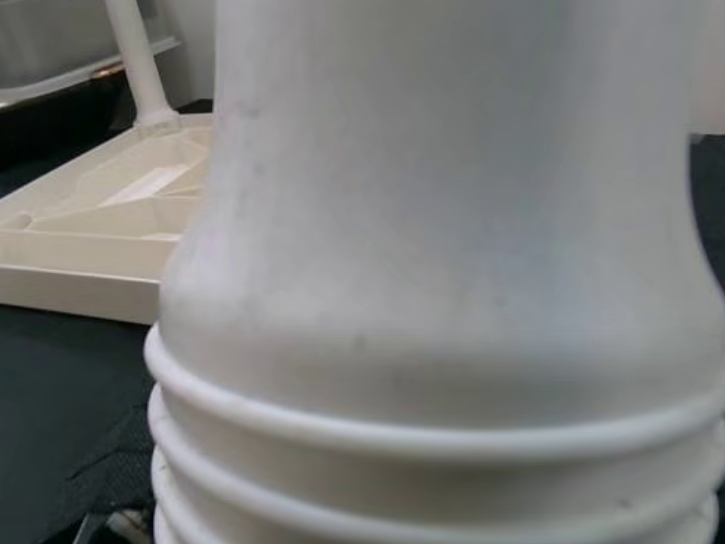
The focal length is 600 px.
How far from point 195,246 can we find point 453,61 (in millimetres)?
31

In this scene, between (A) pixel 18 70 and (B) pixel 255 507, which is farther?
(A) pixel 18 70

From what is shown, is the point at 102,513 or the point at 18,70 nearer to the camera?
the point at 102,513

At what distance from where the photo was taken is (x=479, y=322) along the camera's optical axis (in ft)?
0.165

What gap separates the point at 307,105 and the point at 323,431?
28mm

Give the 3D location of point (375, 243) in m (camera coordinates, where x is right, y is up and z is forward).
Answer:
(0.001, 0.002, 0.052)

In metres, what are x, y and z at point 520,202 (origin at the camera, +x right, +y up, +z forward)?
(0.013, 0.006, 0.051)

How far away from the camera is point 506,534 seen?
51 millimetres

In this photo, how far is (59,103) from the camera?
65.3 centimetres

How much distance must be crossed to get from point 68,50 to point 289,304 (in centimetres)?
73.4

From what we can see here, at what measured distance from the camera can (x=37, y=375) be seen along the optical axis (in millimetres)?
342

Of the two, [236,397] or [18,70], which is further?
[18,70]

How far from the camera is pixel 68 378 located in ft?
1.099

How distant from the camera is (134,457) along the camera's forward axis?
72 millimetres

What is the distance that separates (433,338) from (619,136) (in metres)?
0.024

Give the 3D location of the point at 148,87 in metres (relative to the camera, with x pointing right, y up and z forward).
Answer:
(-0.232, 0.199, 0.644)

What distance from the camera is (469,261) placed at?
0.051 m

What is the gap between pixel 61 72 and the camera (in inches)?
26.00

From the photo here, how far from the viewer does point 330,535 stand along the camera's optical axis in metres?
0.052

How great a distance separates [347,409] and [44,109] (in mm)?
713
